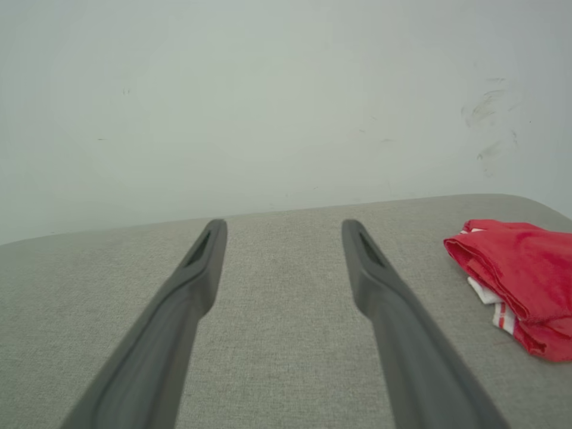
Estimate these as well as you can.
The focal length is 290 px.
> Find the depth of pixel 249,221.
about 490 mm
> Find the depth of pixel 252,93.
about 603 mm
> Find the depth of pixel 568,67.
about 525 mm
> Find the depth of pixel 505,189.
about 634 mm
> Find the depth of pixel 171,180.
about 700 mm
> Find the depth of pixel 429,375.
about 58 mm
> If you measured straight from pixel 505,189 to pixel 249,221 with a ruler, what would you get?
about 567 mm
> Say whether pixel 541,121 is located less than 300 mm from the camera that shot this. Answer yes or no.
no
